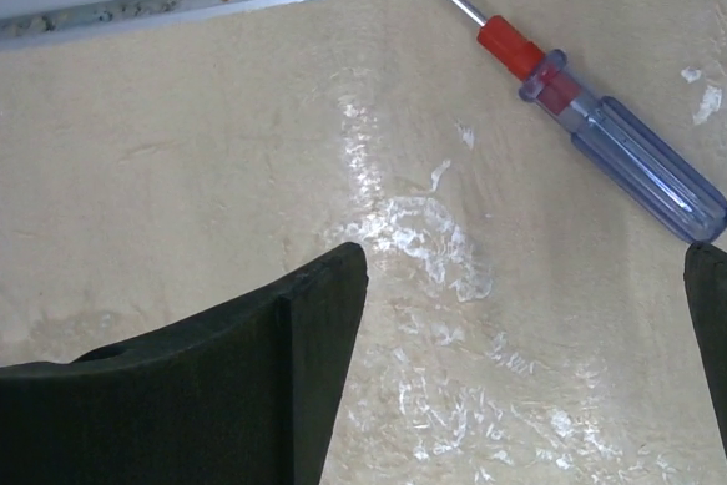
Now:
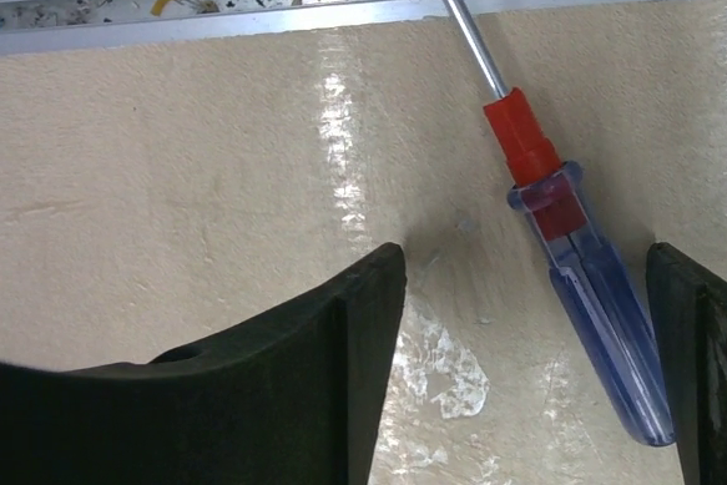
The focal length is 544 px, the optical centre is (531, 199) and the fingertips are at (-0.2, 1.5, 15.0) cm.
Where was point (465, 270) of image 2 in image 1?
[470, 174]
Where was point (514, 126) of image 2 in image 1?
[500, 43]
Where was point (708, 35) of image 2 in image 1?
out of view
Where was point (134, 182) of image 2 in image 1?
[214, 123]
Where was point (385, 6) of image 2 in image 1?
out of view
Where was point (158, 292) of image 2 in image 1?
[233, 210]
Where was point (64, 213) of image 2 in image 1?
[162, 151]
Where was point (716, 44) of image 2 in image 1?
out of view
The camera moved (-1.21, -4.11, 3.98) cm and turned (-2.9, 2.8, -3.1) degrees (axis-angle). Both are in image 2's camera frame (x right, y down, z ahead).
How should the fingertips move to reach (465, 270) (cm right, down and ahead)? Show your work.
Same point in image 1: (470, 174)
Lens distortion: small
Corrected for the turn = (470, 174) rotated by (2.9, -2.8, 3.1) degrees = (445, 142)
Disparity in y = 142 - 270 = -128 px
Pixels from centre = 142 - 199 = -57 px
Depth = (focal length * move down - pixels from centre * move ahead) / disparity = (544 * (-4.11) - (-57) * 3.98) / (-128) = (-2235.84 - (-226.86)) / (-128) = -2008.98 / (-128) = 15.7 cm
Right of the camera = (x - centre x) * depth / focal length = (465 - 531) * 15.7 / 544 = -1.9 cm
Down from the camera = (y - centre y) * depth / focal length = (270 - 199) * 15.7 / 544 = 2.0 cm
Offset = (right, down, depth) - fingertips = (-1.9, 2.0, 15.7) - (-0.2, 1.5, 15.0) = (-1.7, 0.5, 0.7) cm
If I closed now, would that point be between the fingertips? yes
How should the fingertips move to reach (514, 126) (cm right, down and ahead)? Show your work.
Same point in image 1: (500, 43)
Lens distortion: small
Corrected for the turn = (500, 43) rotated by (2.9, -2.8, 3.1) degrees = (482, 10)
Disparity in y = 10 - 126 = -116 px
Pixels from centre = 10 - 199 = -189 px
Depth = (focal length * move down - pixels from centre * move ahead) / disparity = (544 * (-4.11) - (-189) * 3.98) / (-116) = (-2235.84 - (-752.22)) / (-116) = -1483.62 / (-116) = 12.8 cm
Right of the camera = (x - centre x) * depth / focal length = (514 - 531) * 12.8 / 544 = -0.4 cm
Down from the camera = (y - centre y) * depth / focal length = (126 - 199) * 12.8 / 544 = -1.7 cm
Offset = (right, down, depth) - fingertips = (-0.4, -1.7, 12.8) - (-0.2, 1.5, 15.0) = (-0.2, -3.2, -2.2) cm
If I closed now, would that point be between the fingertips? no
